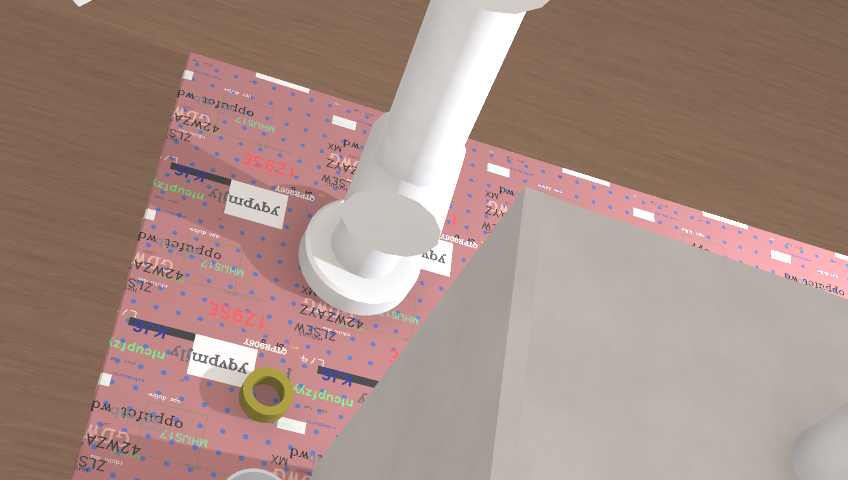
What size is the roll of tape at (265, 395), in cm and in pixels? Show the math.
Physical span ≈ 5.4 cm
Edges: (254, 419), (278, 370)
Span in the image = √((278 - 254)² + (419 - 370)²) = 55 px
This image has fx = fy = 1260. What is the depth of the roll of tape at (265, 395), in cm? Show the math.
Distance = focal length · physical span / span in the image = 1260 · 5.4 / 55 = 123.7 cm
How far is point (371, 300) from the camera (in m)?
1.30
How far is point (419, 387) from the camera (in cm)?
91.2
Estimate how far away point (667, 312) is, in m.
0.80
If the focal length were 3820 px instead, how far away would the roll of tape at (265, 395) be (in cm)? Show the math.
Distance = focal length · physical span / span in the image = 3820 · 5.4 / 55 = 375.1 cm
